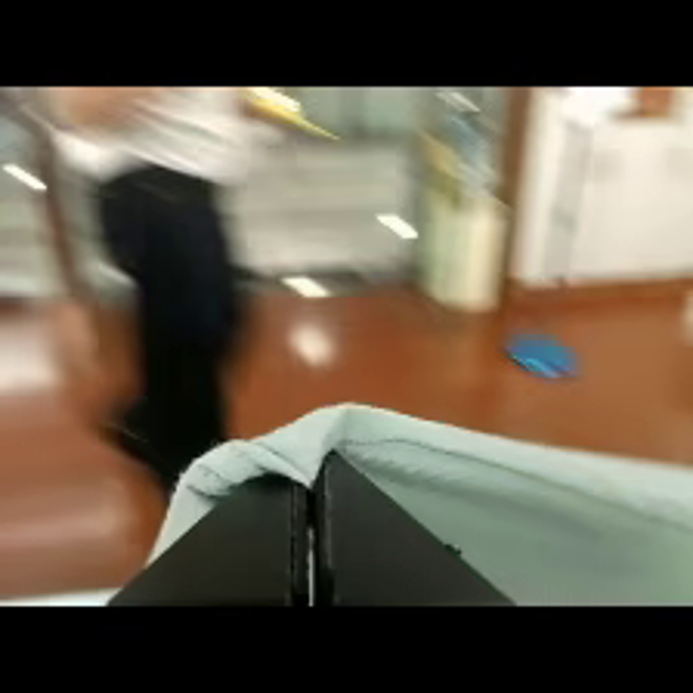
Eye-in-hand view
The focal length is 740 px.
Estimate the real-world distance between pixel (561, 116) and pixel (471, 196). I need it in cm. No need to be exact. 34 cm.
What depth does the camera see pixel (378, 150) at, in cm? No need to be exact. 236 cm.
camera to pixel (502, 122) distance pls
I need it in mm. 2171 mm.
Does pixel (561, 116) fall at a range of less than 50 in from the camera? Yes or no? No.
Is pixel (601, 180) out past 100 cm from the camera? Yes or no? Yes.
